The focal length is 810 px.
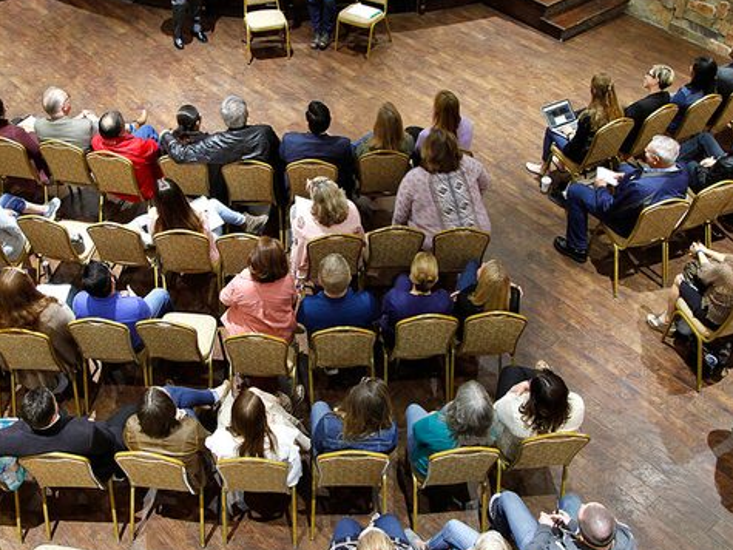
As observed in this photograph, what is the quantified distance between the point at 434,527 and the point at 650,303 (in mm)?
2634

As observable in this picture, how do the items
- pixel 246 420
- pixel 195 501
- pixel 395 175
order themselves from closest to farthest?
pixel 246 420 → pixel 195 501 → pixel 395 175

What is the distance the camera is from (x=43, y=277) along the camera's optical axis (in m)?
6.28

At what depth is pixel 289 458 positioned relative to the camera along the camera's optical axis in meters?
4.48

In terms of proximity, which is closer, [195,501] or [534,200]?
[195,501]

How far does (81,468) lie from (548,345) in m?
3.39

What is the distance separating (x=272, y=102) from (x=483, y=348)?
3991mm

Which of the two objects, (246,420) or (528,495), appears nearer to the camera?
(246,420)

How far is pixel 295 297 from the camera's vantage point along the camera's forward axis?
524 cm

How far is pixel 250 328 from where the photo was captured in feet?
16.9

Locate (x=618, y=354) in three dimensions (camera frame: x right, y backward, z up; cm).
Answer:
(181, -602, -57)

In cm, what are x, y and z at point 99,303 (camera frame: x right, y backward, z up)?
(-167, -499, -18)

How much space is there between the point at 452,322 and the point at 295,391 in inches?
49.1

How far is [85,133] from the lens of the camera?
21.3ft

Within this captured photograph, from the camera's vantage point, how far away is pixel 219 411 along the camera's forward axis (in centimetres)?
471

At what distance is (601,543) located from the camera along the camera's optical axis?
3.90 m

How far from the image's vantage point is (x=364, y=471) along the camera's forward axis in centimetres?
441

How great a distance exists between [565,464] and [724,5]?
6.78 metres

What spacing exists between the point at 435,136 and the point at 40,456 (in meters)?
3.24

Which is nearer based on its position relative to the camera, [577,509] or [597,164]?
[577,509]

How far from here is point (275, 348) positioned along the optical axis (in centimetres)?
493

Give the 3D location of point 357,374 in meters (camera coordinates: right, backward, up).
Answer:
(-0.07, -5.71, -0.69)

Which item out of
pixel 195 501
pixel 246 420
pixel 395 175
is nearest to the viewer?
pixel 246 420
